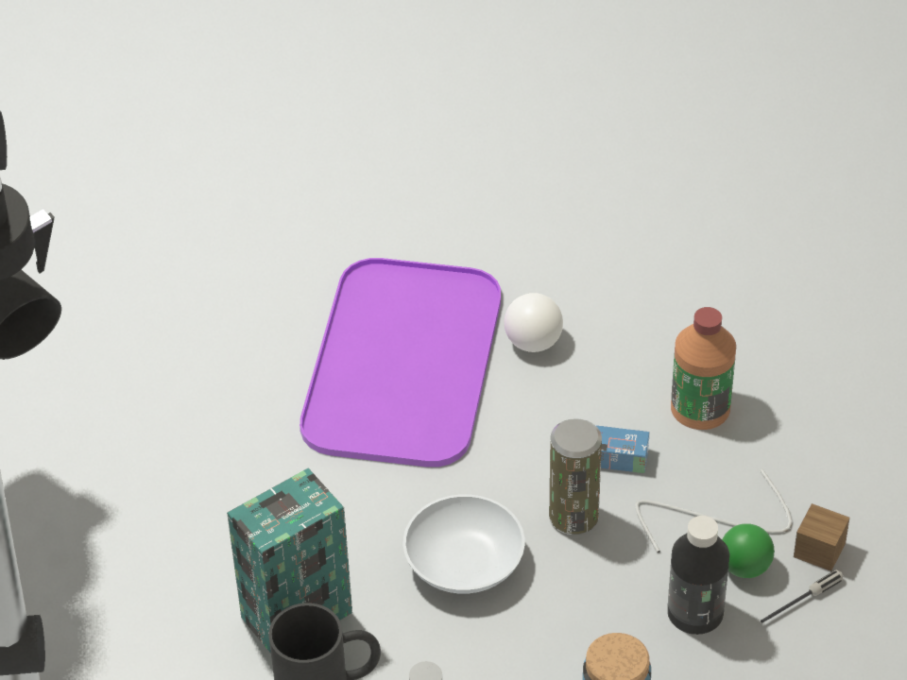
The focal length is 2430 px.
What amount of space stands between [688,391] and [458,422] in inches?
10.09

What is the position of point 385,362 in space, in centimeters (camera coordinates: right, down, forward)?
(-7.8, 2.5, 275.5)

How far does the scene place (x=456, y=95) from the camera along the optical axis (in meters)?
3.070

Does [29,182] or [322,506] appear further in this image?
[29,182]

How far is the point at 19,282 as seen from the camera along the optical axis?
8.008 ft

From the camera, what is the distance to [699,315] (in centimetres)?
259.9

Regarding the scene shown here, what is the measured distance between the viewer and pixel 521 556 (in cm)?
252.2

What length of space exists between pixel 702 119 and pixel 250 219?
57.9 cm

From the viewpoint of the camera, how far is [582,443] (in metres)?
2.494

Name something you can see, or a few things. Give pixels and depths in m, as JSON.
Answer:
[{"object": "ball", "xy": [533, 322], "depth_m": 2.717}, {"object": "bottle", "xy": [698, 578], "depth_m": 2.423}]

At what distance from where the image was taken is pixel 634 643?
2343mm

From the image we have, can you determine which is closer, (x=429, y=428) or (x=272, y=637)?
(x=272, y=637)

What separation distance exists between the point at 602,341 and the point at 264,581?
0.575m

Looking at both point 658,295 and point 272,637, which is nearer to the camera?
point 272,637

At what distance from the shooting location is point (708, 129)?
3018 mm

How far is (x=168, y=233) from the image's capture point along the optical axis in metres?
2.909

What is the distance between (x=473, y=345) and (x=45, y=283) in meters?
0.513

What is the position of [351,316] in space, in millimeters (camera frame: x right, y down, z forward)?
(-117, -27, 2804)
